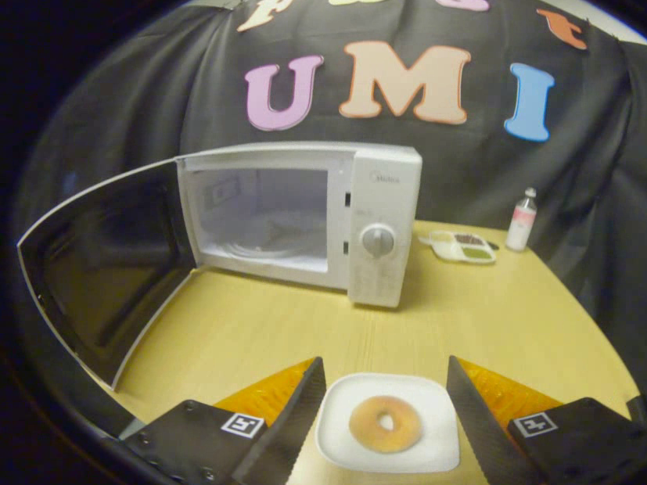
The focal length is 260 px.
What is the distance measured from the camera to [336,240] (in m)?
0.39

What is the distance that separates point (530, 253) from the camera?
0.52m

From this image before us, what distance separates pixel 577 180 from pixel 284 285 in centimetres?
97.0

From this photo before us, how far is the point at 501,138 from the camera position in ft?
1.76

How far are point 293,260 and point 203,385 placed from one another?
28.1 cm

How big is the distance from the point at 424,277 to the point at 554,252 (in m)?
0.67

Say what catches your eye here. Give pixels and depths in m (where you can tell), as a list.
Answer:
- doughnut [386, 422]: 0.190 m
- table [498, 322]: 0.317 m
- plate [427, 448]

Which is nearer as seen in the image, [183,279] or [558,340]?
[558,340]

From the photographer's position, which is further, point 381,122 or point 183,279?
point 381,122

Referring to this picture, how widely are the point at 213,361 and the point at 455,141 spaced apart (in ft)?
2.60

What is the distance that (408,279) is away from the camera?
45.5cm

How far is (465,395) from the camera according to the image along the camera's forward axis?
0.09m

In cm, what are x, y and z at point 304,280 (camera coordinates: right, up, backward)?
(-3.5, -7.5, -44.0)

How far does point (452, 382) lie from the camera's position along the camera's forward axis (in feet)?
0.36

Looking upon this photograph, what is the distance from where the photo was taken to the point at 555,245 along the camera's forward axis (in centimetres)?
62.5

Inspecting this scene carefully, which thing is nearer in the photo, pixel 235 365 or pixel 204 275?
pixel 235 365

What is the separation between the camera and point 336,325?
35.8 centimetres

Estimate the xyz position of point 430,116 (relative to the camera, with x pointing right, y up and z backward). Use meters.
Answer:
(0.272, 0.413, -0.578)
